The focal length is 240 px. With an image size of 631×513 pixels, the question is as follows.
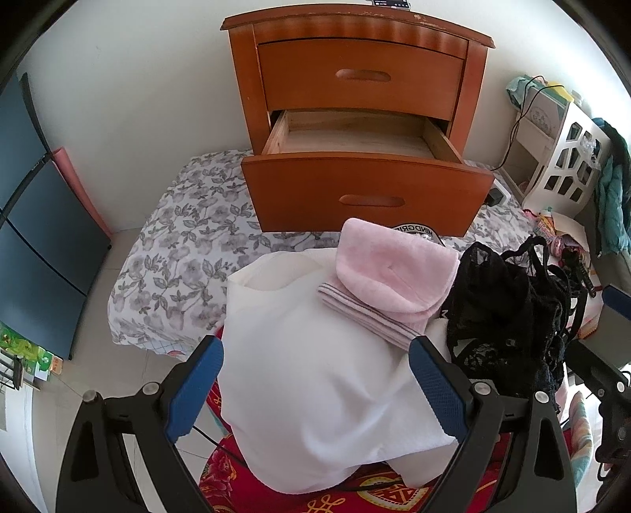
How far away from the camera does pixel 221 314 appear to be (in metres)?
0.460

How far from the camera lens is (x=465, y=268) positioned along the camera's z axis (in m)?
0.163

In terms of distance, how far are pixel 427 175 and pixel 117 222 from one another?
170.2cm

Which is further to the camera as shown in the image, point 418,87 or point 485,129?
point 485,129

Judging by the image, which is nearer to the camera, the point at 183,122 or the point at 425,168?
the point at 425,168

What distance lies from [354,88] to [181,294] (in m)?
0.555

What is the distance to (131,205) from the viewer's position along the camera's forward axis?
3.485 feet

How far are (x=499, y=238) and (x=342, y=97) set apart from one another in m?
0.541

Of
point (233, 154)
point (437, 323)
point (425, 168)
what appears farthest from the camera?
point (233, 154)

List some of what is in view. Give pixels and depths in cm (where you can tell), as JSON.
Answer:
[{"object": "fluffy pink towel", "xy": [394, 272], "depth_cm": 15.8}, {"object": "smooth white cloth", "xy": [315, 374]}, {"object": "wooden nightstand", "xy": [357, 118], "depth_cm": 48.8}, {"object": "black lace underwear", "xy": [508, 315]}, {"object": "grey floral sheet", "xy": [185, 252], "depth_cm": 55.0}]

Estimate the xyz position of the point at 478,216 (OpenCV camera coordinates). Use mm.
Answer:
(470, -155, 569)

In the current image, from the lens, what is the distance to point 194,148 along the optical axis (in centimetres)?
81.6

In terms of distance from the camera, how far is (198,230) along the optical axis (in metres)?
0.589

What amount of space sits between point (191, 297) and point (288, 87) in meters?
0.472

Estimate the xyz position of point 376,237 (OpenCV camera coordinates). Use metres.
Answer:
(0.041, -0.022, 0.157)

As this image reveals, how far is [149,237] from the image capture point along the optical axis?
591mm

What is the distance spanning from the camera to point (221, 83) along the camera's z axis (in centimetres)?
59.8

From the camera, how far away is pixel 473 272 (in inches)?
6.30
